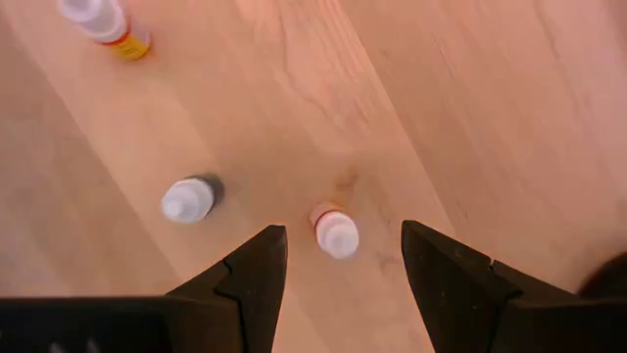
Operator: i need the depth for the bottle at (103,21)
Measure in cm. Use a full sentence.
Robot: The camera is separated from the bottle at (103,21) by 11.2 cm.
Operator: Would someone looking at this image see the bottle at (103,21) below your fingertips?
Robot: No.
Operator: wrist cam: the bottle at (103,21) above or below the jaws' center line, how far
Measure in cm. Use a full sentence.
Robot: The gripper's vertical error to the bottle at (103,21), expressed in its own frame, is 6.9 cm up.
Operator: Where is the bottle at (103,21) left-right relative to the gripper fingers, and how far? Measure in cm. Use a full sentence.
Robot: The left/right displacement of the bottle at (103,21) relative to the tool tip is 8.6 cm to the left.
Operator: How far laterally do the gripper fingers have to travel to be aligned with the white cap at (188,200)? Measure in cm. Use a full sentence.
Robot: To line the gripper up with the white cap at (188,200), it needs to move 6.0 cm to the left.
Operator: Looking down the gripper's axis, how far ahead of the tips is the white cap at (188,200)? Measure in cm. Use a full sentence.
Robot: For the fingertips to be even with the white cap at (188,200), the arm must advance 1.8 cm.
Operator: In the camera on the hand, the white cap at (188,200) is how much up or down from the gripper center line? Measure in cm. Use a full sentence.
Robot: In the eye-in-hand camera, the up/down gap between the gripper's aim and the white cap at (188,200) is 0.4 cm up.
